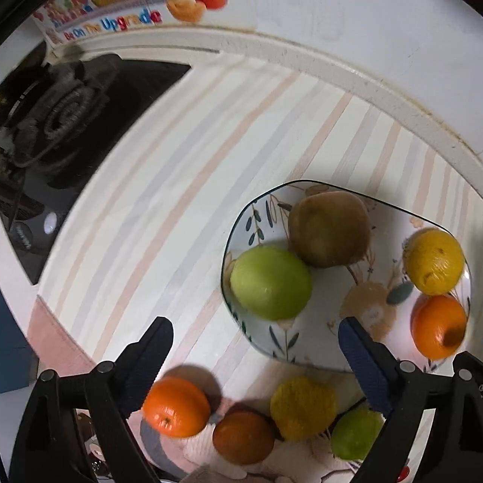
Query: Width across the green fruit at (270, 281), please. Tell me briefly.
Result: I'd say 2.3 inches.
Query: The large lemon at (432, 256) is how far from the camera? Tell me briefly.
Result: I'd say 6.0 inches.
